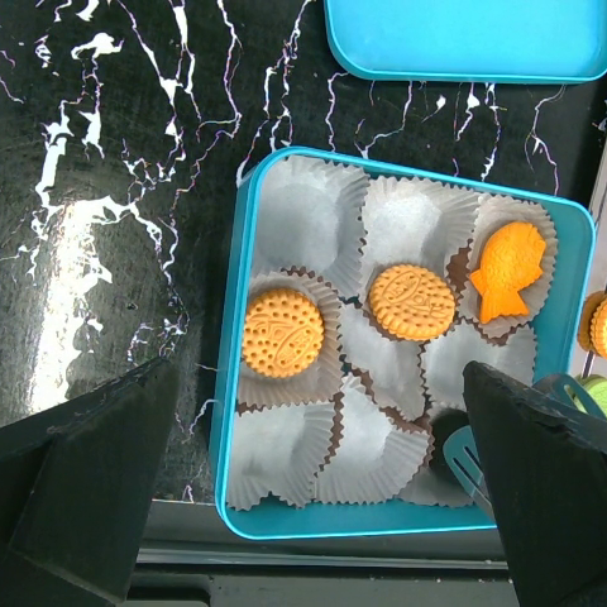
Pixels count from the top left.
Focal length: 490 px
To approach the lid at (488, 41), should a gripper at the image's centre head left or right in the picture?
right
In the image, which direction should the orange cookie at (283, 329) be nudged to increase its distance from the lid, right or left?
left
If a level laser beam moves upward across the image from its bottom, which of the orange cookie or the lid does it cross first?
the orange cookie
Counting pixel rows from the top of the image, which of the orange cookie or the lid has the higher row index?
the orange cookie
